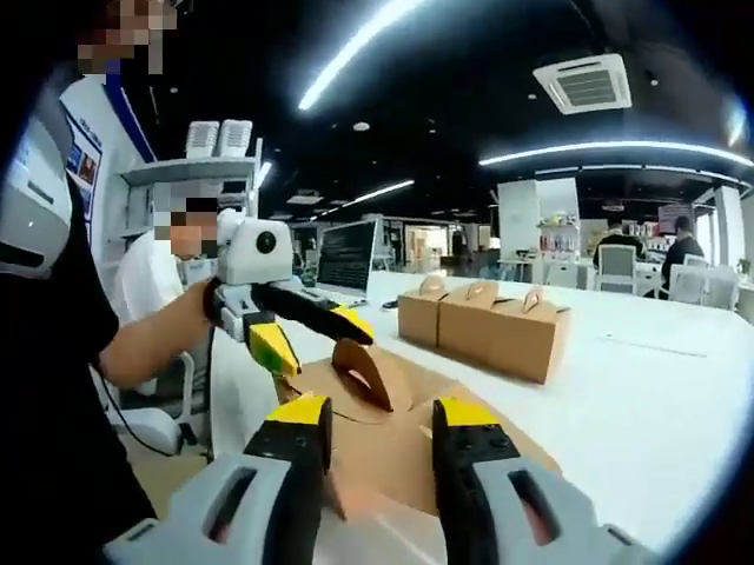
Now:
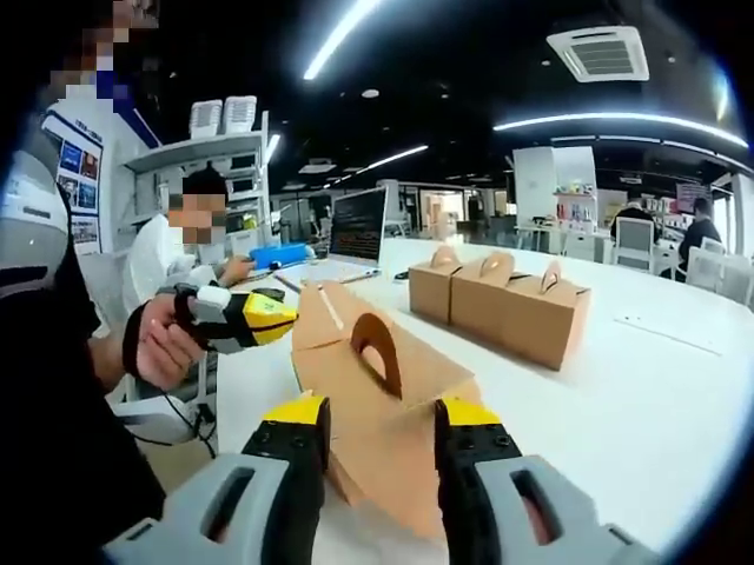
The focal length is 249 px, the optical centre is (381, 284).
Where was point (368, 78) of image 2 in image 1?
[361, 109]
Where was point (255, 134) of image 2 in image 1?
[248, 160]
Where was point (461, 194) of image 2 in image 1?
[445, 229]
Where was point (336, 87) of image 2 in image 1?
[329, 118]
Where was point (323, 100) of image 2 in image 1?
[315, 131]
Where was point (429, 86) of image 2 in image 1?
[418, 120]
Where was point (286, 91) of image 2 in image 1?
[282, 118]
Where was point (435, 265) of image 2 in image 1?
[423, 292]
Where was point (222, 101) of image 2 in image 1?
[219, 123]
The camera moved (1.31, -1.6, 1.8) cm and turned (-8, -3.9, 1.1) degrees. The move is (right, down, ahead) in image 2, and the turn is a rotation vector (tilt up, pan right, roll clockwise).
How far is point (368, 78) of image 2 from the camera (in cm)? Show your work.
In image 1: (361, 109)
Lens distortion: too large to triangulate
Depth by eye: about 220.5 cm
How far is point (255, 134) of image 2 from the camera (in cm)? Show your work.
In image 1: (248, 160)
Lens distortion: too large to triangulate
Depth by eye: about 165.9 cm
